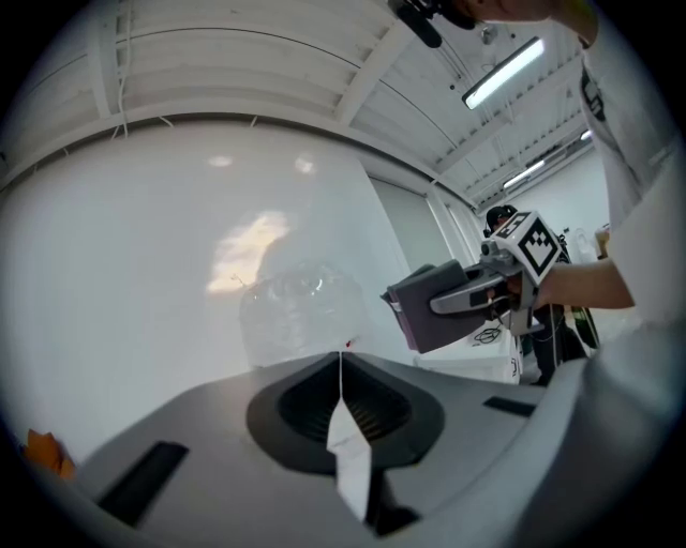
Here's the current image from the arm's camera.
**Question:** Where along the depth axis is point (356, 149), counting from the camera in centimetres? Return JSON.
**Answer:** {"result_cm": 145.8}

**Question:** From this vantage point, how far off is point (266, 169) in centimetres? Return JSON.
**Answer:** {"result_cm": 83.0}

**Question:** is point (270, 217) further away than 100 cm from cam
Return JSON.
**Answer:** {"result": false}

**Question:** Range to point (330, 259) in centimetres? Return JSON.
**Answer:** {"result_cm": 82.5}

**Question:** depth from camera for point (452, 224)
(Unit: centimetres) Return JSON.
**Answer:** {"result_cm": 205.3}

